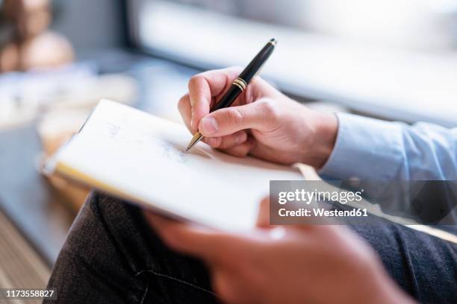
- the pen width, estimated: 1.0 centimetres
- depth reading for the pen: 48.8 centimetres
